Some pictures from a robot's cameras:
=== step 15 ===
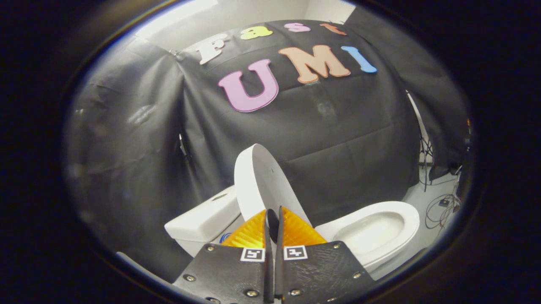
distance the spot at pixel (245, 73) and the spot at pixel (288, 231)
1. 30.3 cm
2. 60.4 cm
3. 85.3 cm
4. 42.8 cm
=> 3.
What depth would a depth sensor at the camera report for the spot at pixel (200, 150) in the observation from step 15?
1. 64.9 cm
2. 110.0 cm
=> 1.
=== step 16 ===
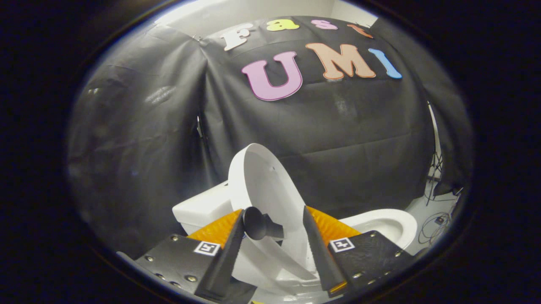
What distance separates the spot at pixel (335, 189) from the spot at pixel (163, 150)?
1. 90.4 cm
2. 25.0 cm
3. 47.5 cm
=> 1.
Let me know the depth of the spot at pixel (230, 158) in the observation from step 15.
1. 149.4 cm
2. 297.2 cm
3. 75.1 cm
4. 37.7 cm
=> 3.
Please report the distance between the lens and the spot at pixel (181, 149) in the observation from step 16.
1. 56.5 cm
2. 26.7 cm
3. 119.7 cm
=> 1.
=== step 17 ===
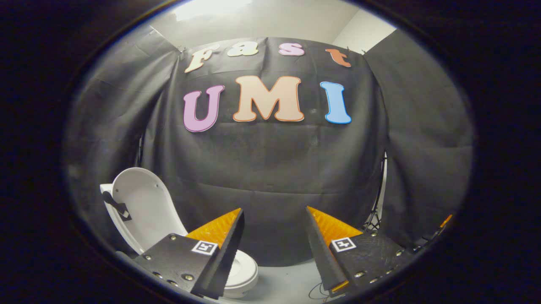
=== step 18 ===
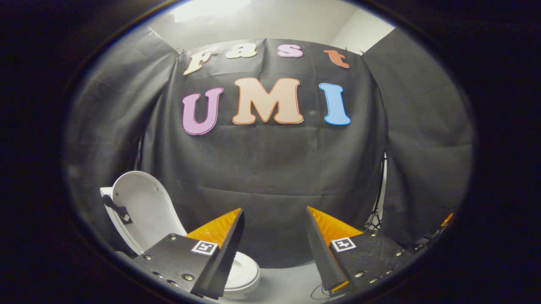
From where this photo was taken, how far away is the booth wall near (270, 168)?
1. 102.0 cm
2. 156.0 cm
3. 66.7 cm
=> 3.
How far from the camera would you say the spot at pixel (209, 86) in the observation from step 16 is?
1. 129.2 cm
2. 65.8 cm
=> 2.
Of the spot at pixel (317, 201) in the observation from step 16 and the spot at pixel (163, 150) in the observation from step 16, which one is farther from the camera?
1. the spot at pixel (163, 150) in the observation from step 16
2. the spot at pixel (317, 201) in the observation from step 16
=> 2.
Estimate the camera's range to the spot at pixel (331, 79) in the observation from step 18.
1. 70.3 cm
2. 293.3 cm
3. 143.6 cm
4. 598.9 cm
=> 1.
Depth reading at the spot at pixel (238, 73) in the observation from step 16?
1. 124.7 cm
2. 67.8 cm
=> 2.
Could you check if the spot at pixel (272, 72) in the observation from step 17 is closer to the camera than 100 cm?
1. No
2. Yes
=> 2.
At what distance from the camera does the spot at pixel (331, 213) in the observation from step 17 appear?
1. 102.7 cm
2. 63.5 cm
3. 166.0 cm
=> 2.
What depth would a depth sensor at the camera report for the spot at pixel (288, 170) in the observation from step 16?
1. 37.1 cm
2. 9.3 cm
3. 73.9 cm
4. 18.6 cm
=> 3.
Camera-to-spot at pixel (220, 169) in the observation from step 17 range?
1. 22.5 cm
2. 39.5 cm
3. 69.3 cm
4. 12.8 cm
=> 3.
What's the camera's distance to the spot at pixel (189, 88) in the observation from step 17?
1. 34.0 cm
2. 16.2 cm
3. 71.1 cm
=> 3.
